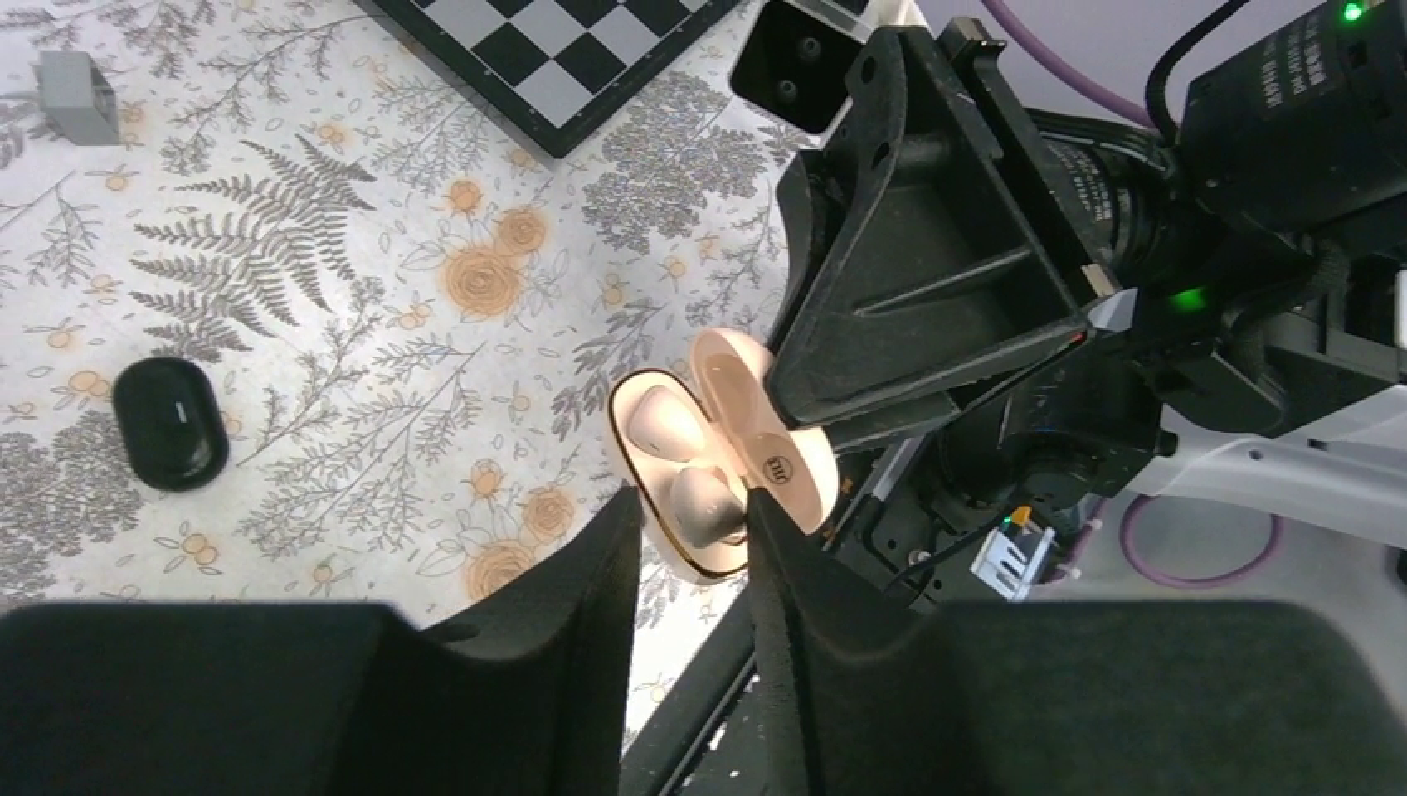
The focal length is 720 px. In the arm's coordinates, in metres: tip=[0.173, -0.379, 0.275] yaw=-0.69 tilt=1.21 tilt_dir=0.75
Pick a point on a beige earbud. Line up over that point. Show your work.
Beige earbud: pixel (710, 514)
Spot straight below the gripper: (678, 504)
Error right in the image ≈ 0.007 m
Error up in the image ≈ -0.002 m
Image right, in the arm's axes = (cos(yaw), sin(yaw)) = (cos(-0.69), sin(-0.69)) = (0.771, -0.637)
Image up, in the arm's axes = (-sin(yaw), cos(yaw)) = (0.637, 0.771)
Move = error right × image right + error up × image up = 0.007 × (0.771, -0.637) + (-0.002) × (0.637, 0.771) = (0.004, -0.006) m
Target = tip + move = (0.173, -0.379) + (0.004, -0.006) = (0.177, -0.385) m
Length of the move = √(0.004² + (-0.006)²) = 0.007 m
Lined up before moving (within 0.02 m)? 0.007 < 0.02, so yes
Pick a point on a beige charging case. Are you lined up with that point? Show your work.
Beige charging case: pixel (715, 435)
Spot straight below the gripper: (678, 504)
Error right in the image ≈ 0.009 m
Error up in the image ≈ 0.017 m
Image right, in the arm's axes = (cos(yaw), sin(yaw)) = (cos(-0.69), sin(-0.69)) = (0.771, -0.637)
Image up, in the arm's axes = (-sin(yaw), cos(yaw)) = (0.637, 0.771)
Move = error right × image right + error up × image up = 0.009 × (0.771, -0.637) + 0.017 × (0.637, 0.771) = (0.018, 0.007) m
Target = tip + move = (0.173, -0.379) + (0.018, 0.007) = (0.191, -0.372) m
Length of the move = √(0.018² + 0.007²) = 0.019 m
Lined up (within 0.02 m)? 0.019 < 0.02, so yes
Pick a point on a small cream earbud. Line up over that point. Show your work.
Small cream earbud: pixel (661, 430)
Spot straight below the gripper: (678, 504)
Error right in the image ≈ -0.005 m
Error up in the image ≈ 0.017 m
Image right, in the arm's axes = (cos(yaw), sin(yaw)) = (cos(-0.69), sin(-0.69)) = (0.771, -0.637)
Image up, in the arm's axes = (-sin(yaw), cos(yaw)) = (0.637, 0.771)
Move = error right × image right + error up × image up = -0.005 × (0.771, -0.637) + 0.017 × (0.637, 0.771) = (0.007, 0.016) m
Target = tip + move = (0.173, -0.379) + (0.007, 0.016) = (0.180, -0.363) m
Length of the move = √(0.007² + 0.016²) = 0.017 m
Lined up before moving (within 0.02 m)? 0.017 < 0.02, so yes
